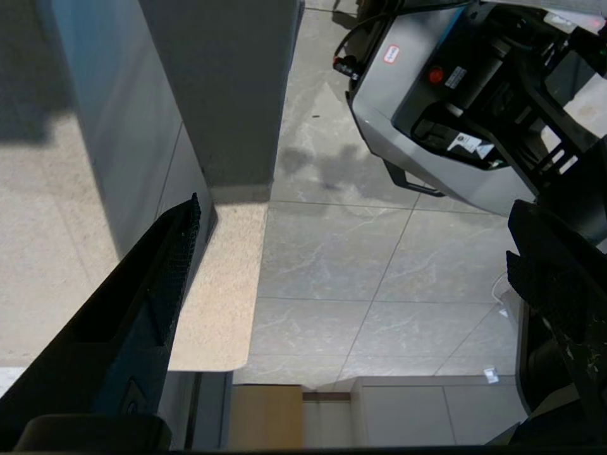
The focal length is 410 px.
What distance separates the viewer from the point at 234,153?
0.11 m

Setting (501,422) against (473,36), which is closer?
(473,36)

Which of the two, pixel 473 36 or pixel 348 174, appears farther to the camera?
pixel 348 174

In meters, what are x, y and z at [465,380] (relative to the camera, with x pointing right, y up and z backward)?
(1.007, -0.958, -2.498)

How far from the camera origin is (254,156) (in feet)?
0.35

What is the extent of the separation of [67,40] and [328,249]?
1407 millimetres

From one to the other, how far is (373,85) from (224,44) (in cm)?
69.8

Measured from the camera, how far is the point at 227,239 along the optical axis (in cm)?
13.8

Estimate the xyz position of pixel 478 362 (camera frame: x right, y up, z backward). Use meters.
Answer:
(1.010, -0.779, -2.303)

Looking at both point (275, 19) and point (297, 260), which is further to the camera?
point (297, 260)

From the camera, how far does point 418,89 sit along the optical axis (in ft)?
2.45

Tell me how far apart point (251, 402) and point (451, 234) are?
5.326ft

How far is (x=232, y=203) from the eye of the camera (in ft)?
0.41

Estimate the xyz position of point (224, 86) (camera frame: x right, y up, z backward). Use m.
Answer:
(-0.018, 0.032, -0.093)

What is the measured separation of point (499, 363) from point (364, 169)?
68.97 inches

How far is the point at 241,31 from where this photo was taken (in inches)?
3.31

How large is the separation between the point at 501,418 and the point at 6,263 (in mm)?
2838

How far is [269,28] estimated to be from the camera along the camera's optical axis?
0.274 ft

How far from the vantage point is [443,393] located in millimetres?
2445

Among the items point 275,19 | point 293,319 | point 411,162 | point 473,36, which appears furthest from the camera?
point 293,319

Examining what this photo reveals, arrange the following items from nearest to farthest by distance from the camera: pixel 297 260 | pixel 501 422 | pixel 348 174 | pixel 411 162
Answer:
pixel 411 162, pixel 348 174, pixel 297 260, pixel 501 422

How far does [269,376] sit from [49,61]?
2488 mm

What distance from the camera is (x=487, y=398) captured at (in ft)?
8.06
